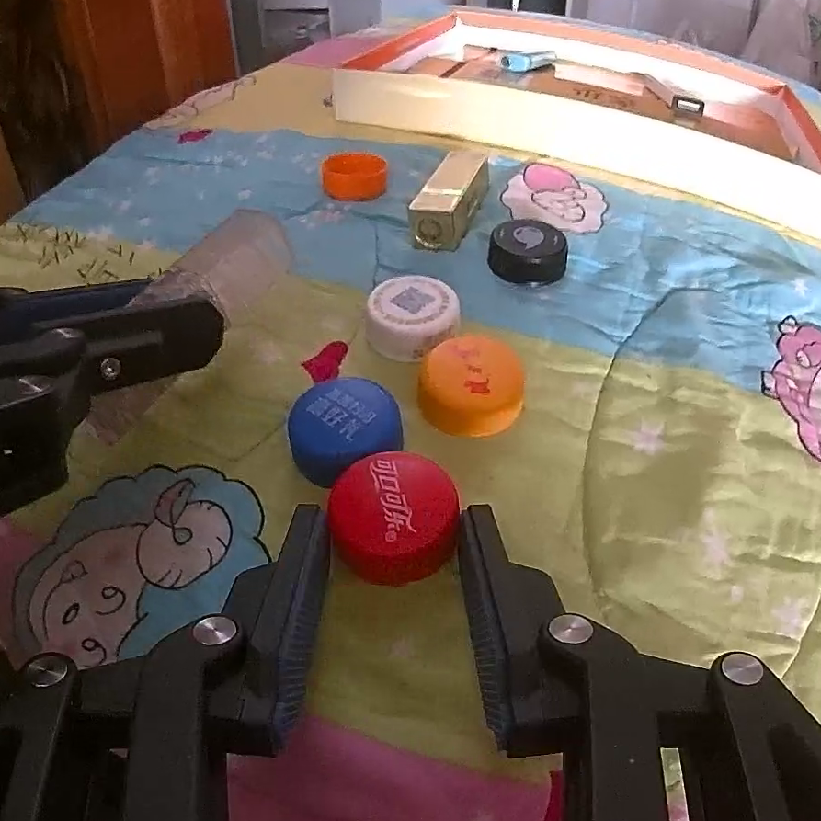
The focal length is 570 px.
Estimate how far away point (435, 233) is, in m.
0.213
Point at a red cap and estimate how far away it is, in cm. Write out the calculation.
Position in the image: (395, 507)
Edges: (393, 452), (393, 584)
Size in the image = 584 − 452 = 132 px
True size ≈ 3.0 cm
Distance = focal length × true size / size in the image = 570 × 3.0 / 132 = 13.0 cm
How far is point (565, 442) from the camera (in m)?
0.151
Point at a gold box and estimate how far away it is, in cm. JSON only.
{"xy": [441, 211], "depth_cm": 20.6}
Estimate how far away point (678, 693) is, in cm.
6.2
